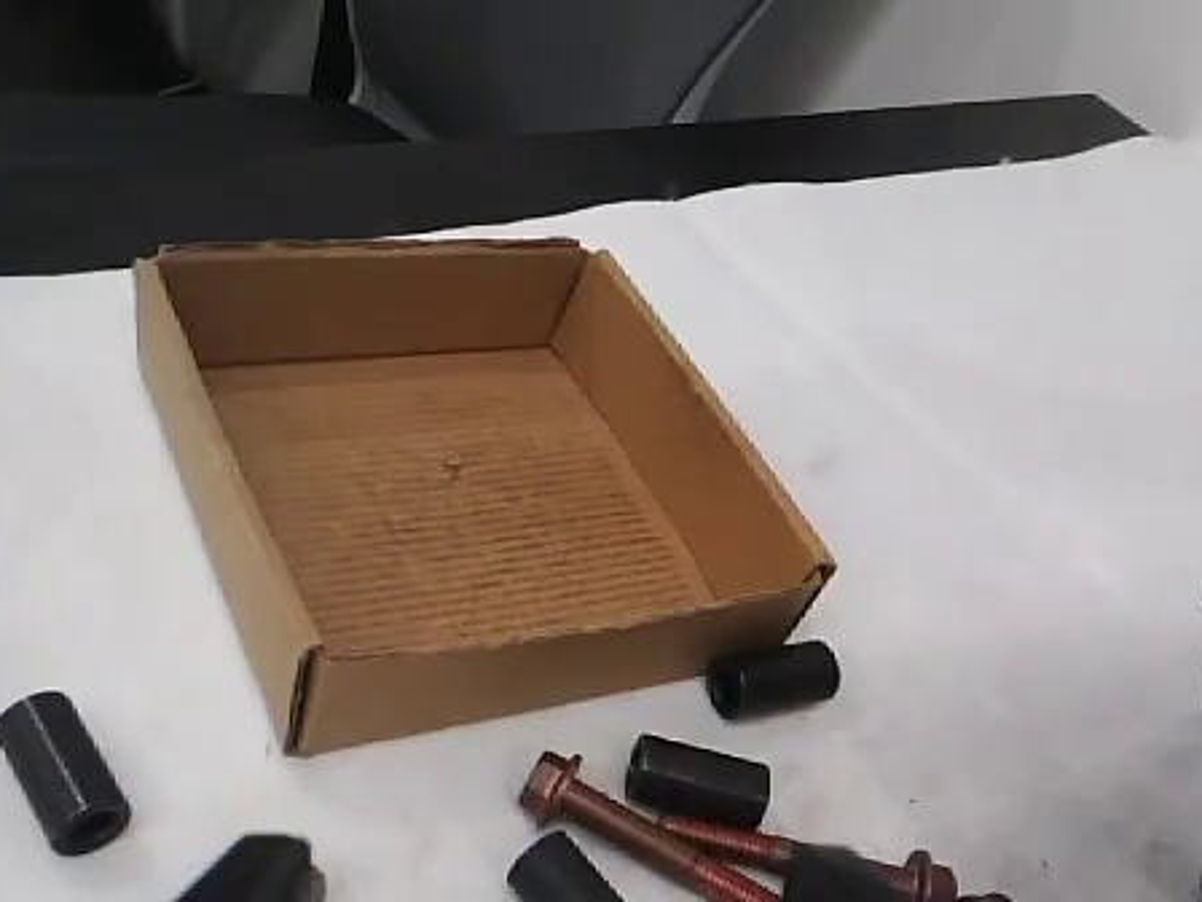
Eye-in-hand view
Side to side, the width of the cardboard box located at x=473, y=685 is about 15.9 centimetres.
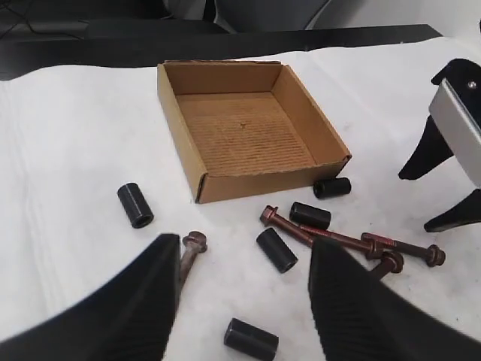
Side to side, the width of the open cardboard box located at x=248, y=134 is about 15.9 centimetres.
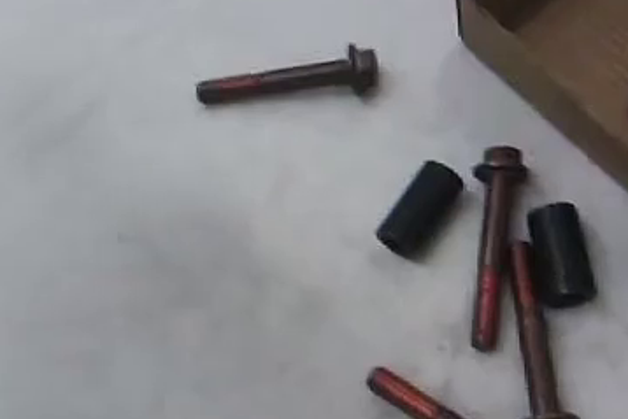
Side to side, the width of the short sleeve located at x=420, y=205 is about 1.9 centimetres.
